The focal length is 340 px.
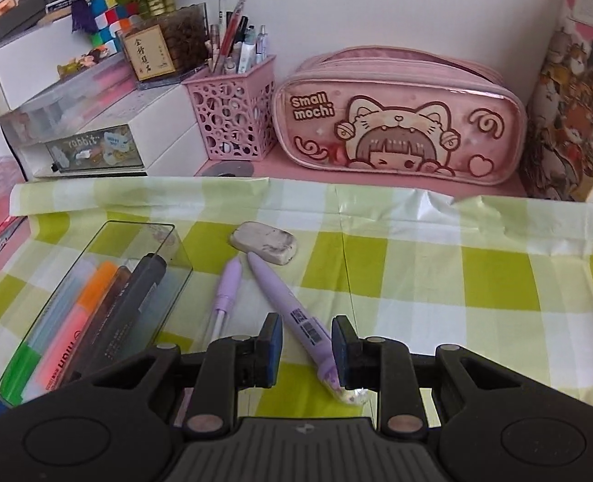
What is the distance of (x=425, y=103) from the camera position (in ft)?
0.77

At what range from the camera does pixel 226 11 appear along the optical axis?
0.29 meters

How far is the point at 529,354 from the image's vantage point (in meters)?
0.16

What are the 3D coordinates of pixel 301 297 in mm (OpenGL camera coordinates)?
(3, -36, -216)

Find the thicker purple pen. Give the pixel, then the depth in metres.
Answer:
(293, 310), 0.192 metres

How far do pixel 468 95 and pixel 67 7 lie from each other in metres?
0.42

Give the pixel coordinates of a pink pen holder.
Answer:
(234, 114)

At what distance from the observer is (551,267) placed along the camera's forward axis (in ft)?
0.64

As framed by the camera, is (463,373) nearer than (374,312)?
Yes

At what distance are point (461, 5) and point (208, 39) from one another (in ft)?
0.87

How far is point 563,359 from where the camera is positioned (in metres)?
0.15

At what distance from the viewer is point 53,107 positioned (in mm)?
238

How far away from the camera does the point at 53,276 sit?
26.4cm

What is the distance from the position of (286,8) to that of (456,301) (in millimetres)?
307

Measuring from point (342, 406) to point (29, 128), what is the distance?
1.291 ft

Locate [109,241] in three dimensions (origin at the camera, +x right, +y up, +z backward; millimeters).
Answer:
(-177, 0, -287)

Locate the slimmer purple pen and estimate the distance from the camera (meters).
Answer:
(225, 292), 0.213 meters

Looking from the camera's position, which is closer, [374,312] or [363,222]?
[374,312]

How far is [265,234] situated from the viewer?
250mm

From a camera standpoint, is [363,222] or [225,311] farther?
[363,222]
